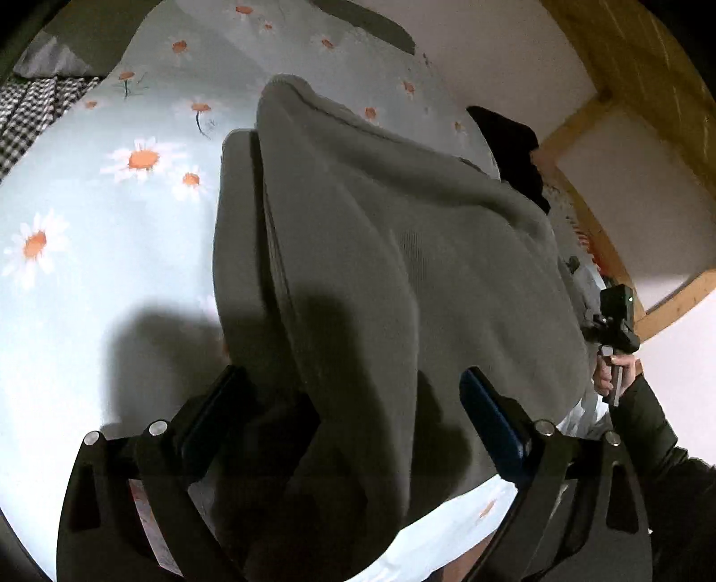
From this vantage point, how far off is pixel (x=420, y=117) (centimeters)? Number only. Answer: 36.6
Does pixel (x=558, y=200) appear deeper in the image than pixel (x=477, y=117)? Answer: yes
I want to know how far pixel (x=590, y=244) is from the camera. Measure in centimeters. Number only. Answer: 79.9
From where this photo was taken, how far away is pixel (x=475, y=115) (centimeters)? Number only. Answer: 59.0
For the log: distance between pixel (x=420, y=117) and pixel (x=590, y=244) (centimeters)? Number only. Answer: 94.3
distance camera pixel (x=553, y=106)
Measure in centimeters. Number only. Answer: 93.3
Estimate the camera's range to pixel (x=551, y=210). Measure in centimeters. Number only. Answer: 86.8
